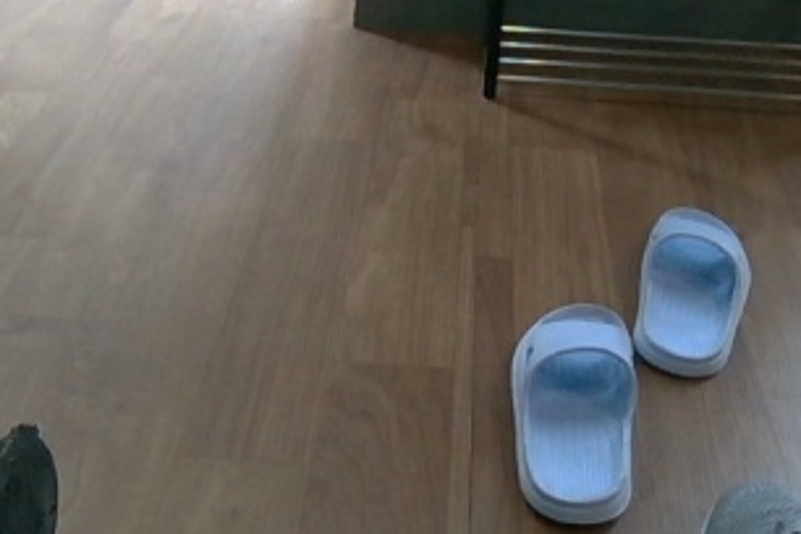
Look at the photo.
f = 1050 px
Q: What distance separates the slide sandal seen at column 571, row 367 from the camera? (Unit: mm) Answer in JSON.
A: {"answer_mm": 796}
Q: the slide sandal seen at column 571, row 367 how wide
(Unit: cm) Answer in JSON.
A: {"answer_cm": 8}
